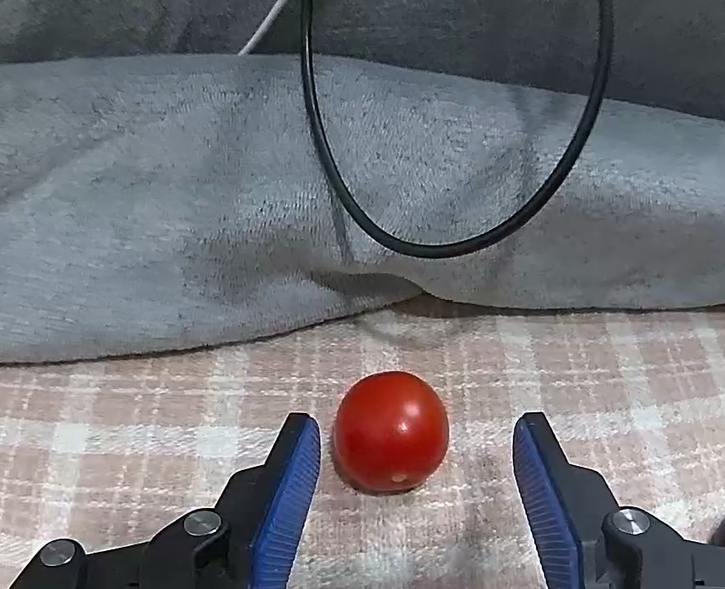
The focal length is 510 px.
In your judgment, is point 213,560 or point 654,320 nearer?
point 213,560

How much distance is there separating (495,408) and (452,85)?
0.105m

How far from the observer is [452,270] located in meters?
0.158

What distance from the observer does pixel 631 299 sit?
184 millimetres

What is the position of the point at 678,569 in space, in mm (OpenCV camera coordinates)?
(47, 43, 58)

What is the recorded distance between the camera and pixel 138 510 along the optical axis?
12.4cm

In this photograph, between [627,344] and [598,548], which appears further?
[627,344]

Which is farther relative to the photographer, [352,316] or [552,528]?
[352,316]

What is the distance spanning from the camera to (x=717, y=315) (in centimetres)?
19.7

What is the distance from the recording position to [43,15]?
131mm

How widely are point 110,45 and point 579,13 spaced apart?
16.5cm

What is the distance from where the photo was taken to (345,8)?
14.8cm

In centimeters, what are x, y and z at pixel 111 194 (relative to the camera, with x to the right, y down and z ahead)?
(-7.7, -3.0, 14.0)

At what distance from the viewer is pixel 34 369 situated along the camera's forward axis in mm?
146

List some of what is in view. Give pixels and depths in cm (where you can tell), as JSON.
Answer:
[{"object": "rolled grey blanket", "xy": [180, 192], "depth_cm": 14.2}, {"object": "red tomato", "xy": [392, 432], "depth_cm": 12.6}, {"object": "black cable", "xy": [604, 19]}]

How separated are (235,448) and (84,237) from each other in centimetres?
7.8

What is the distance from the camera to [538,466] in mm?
95

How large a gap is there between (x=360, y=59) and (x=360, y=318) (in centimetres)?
8.7
